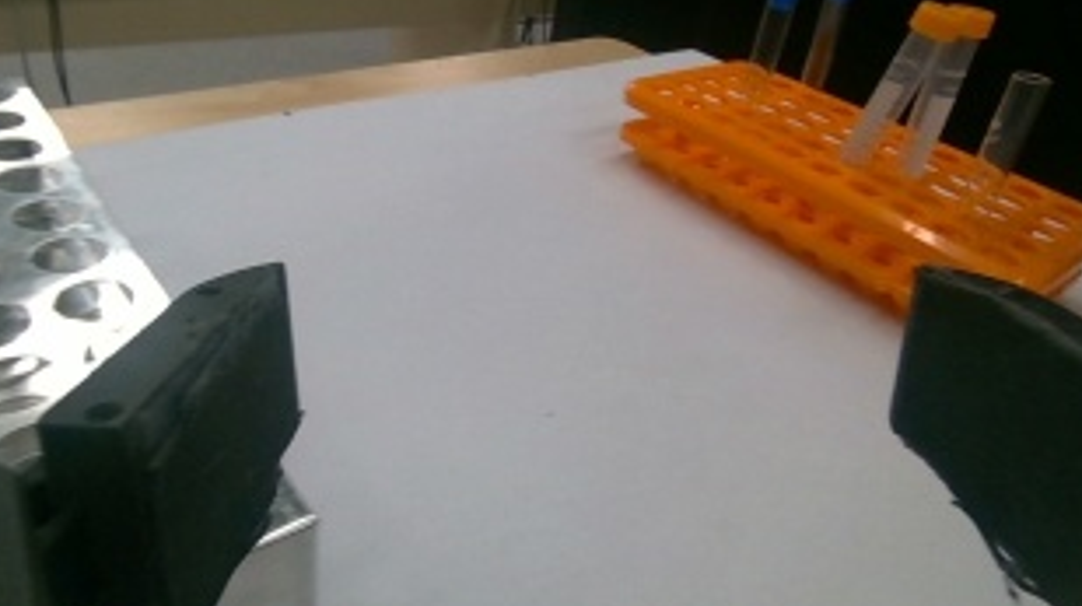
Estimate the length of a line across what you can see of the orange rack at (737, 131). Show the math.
Physical size ≈ 23.8 cm
Opposite edges: (627, 101), (1061, 287)
Size in pixels = √((1061 − 627)² + (287 − 101)²) = 472 px
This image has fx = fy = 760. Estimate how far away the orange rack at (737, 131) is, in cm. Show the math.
Distance = focal length × physical size / size in pixels = 760 × 23.8 / 472 = 38.3 cm
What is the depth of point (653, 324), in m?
0.341
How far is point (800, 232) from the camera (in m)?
0.392
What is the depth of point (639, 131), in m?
0.471
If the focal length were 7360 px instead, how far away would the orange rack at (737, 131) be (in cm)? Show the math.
Distance = focal length × physical size / size in pixels = 7360 × 23.8 / 472 = 371.1 cm
